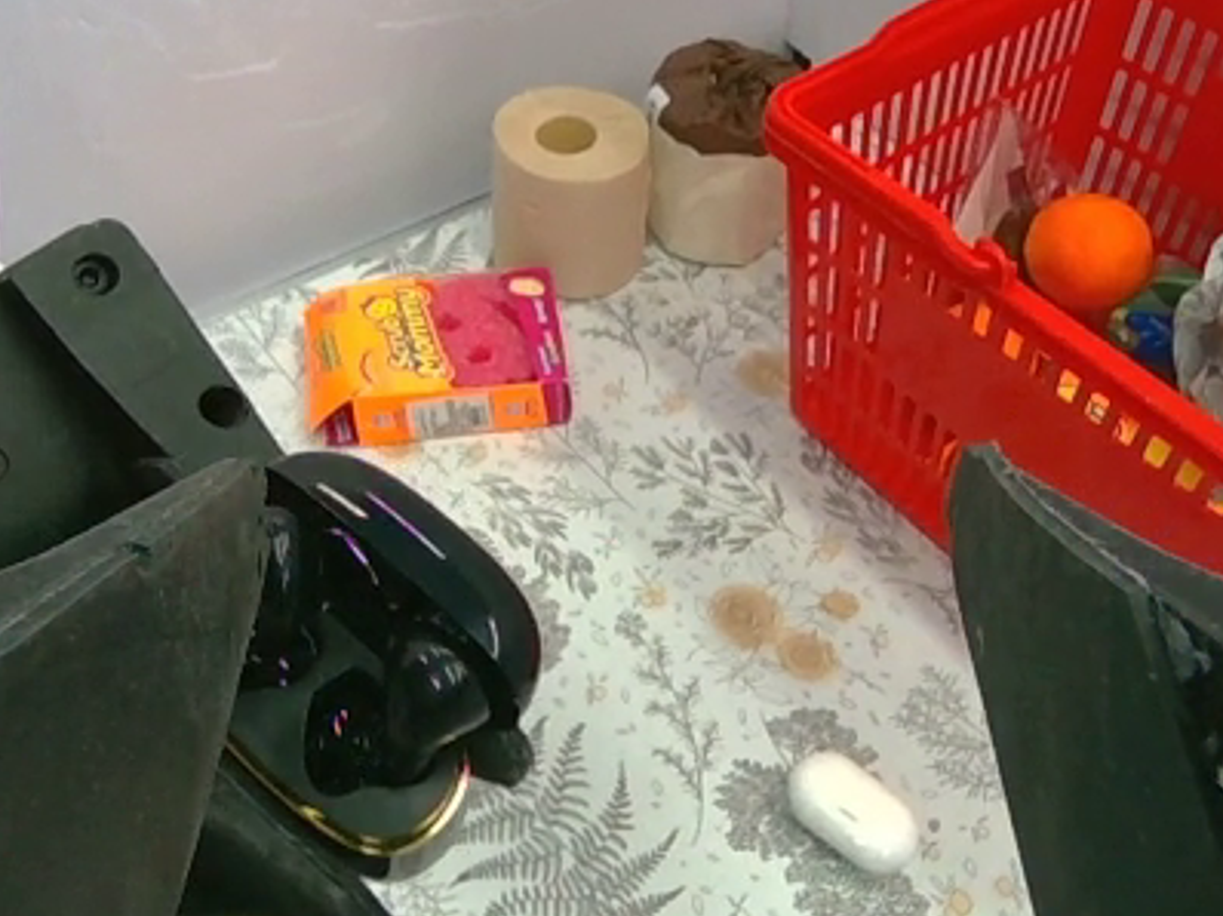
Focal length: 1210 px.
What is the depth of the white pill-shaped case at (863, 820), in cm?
54.5
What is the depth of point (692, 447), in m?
0.758
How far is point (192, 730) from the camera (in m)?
0.122
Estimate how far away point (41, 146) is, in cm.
72.8
